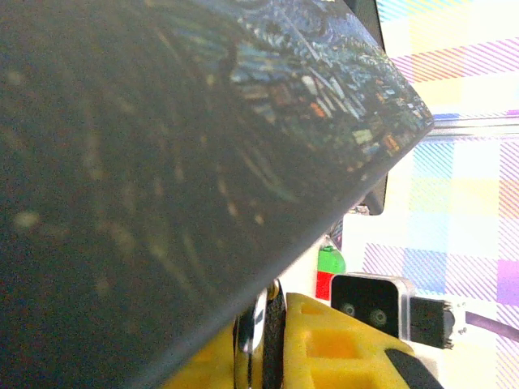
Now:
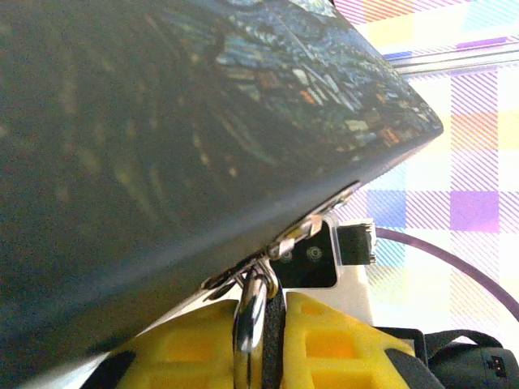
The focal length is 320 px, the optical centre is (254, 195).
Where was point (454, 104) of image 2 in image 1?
[503, 169]
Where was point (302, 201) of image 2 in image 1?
moved
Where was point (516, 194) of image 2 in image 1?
out of view
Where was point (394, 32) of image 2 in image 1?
[442, 93]
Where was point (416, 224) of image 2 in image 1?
[457, 291]
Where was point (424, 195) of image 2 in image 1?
[468, 261]
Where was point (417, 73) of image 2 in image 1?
[463, 135]
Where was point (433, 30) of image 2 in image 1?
[483, 95]
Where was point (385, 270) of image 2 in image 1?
hidden
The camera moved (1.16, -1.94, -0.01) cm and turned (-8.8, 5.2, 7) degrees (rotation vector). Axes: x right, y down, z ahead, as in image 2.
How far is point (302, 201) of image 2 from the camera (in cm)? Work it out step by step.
In image 1: it moved, so can't triangulate
Depth ≈ 6.6 cm
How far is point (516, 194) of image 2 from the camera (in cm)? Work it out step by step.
In image 1: out of view, so can't triangulate
Depth ≈ 64.6 cm
